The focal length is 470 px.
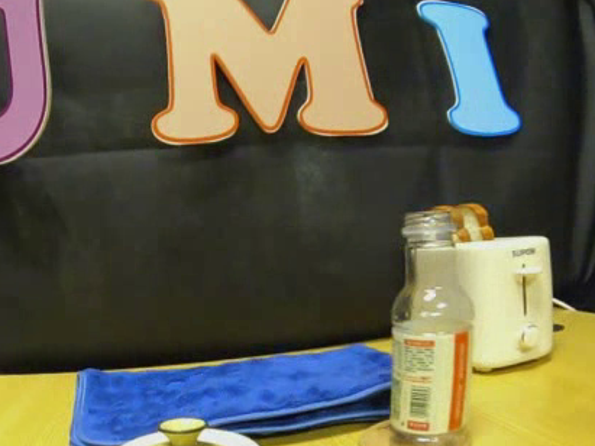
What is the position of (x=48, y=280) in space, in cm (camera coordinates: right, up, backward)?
(-33.5, -8.4, -55.5)

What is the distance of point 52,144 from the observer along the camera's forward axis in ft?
1.81

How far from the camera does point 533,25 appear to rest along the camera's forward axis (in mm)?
807

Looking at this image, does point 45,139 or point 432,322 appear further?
point 45,139

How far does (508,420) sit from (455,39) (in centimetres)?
68.9

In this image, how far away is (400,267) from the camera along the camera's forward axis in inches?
26.99

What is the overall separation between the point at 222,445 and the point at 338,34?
662 millimetres

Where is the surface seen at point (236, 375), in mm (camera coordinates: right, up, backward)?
(-56, -170, -429)

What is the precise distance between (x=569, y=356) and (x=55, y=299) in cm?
68.9

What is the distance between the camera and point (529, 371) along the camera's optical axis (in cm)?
46.3

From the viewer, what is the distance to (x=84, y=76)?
56.4 cm

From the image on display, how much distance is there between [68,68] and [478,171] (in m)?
0.65

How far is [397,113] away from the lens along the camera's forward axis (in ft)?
2.27

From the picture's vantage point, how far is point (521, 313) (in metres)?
0.47

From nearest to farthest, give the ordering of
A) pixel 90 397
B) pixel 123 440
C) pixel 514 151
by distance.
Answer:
pixel 123 440
pixel 90 397
pixel 514 151

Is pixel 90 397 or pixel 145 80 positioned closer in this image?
pixel 90 397

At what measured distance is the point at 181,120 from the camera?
1.957 feet

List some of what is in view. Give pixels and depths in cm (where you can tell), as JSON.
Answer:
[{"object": "uncapped water bottle", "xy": [432, 342]}, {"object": "folded blue towel", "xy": [235, 394], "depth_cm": 38.7}]
